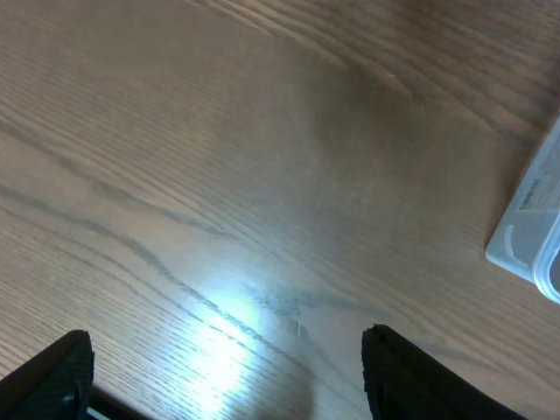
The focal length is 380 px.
* **the container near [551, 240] L/R of the jaws:** Right.
* **approach-axis distance from the gripper tips to the container:** 5 inches.
